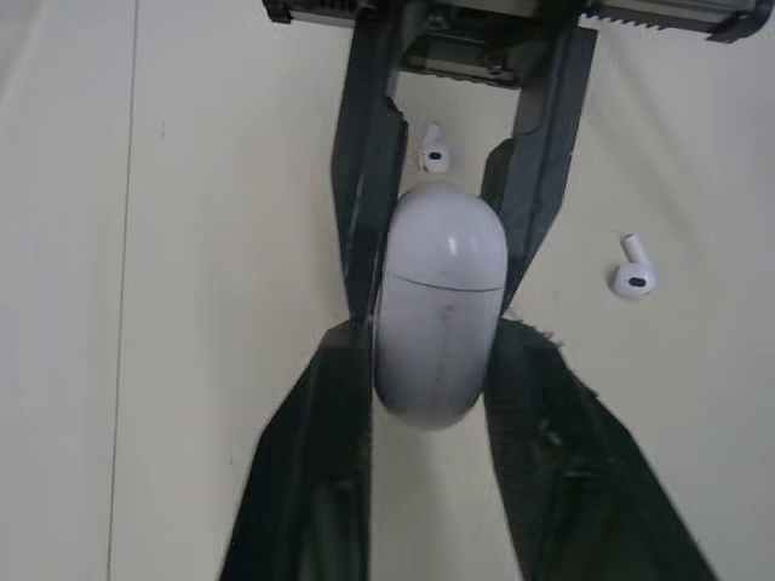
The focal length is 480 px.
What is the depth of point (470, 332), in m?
0.08
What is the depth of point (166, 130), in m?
0.30
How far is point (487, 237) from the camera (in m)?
0.08
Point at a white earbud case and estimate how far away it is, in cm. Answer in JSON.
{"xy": [441, 310], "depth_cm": 7.6}
